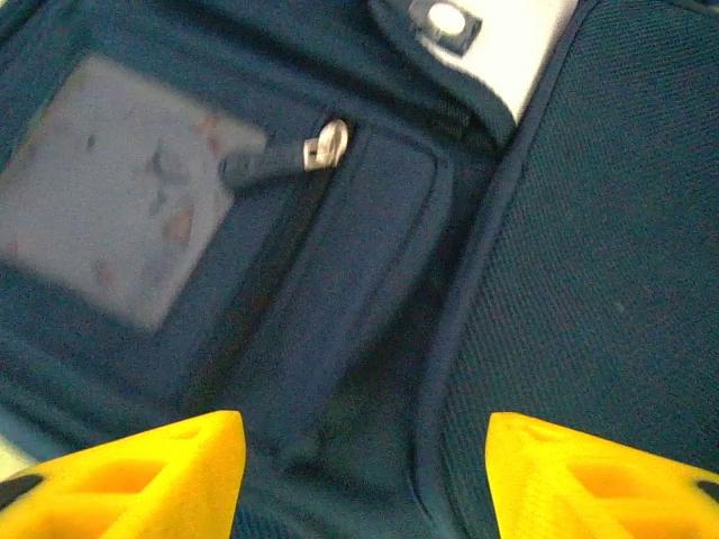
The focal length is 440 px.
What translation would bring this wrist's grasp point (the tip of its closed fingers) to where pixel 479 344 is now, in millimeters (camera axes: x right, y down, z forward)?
(40, -4, 55)

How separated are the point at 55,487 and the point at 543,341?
14.1 cm

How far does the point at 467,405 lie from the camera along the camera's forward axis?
0.145m

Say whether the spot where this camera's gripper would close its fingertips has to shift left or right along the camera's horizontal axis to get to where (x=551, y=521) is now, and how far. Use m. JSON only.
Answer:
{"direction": "right", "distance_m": 0.027}

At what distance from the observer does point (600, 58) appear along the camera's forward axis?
18.8 cm

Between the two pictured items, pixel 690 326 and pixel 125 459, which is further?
pixel 690 326

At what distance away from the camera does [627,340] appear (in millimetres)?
159

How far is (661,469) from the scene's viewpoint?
0.067 meters

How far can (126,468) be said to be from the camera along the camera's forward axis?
0.072m

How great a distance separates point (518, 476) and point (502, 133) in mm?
137

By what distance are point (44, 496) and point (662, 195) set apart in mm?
211

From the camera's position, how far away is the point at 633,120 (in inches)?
7.18

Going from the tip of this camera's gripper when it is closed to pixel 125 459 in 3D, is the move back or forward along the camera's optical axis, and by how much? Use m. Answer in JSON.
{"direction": "back", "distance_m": 0.024}

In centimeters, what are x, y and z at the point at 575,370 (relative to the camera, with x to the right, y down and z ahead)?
(7.5, 3.5, 15.3)

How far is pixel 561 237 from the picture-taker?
0.164 meters

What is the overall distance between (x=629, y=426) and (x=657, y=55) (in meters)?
0.158

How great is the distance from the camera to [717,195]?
0.180m

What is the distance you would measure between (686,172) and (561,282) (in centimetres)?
7.9

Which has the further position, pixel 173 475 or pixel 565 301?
pixel 565 301

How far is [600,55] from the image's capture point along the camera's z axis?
18.8cm

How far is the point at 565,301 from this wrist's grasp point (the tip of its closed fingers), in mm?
98

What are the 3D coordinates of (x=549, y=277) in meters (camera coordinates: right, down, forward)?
(0.069, 0.003, 0.159)

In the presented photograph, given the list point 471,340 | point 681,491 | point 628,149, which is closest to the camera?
point 681,491

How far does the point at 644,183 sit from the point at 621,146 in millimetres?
18

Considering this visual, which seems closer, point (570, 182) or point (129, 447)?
point (129, 447)

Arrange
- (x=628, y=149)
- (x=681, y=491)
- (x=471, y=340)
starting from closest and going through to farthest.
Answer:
(x=681, y=491)
(x=471, y=340)
(x=628, y=149)

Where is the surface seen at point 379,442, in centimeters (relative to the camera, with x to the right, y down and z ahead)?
(0.7, 6.0, 15.2)
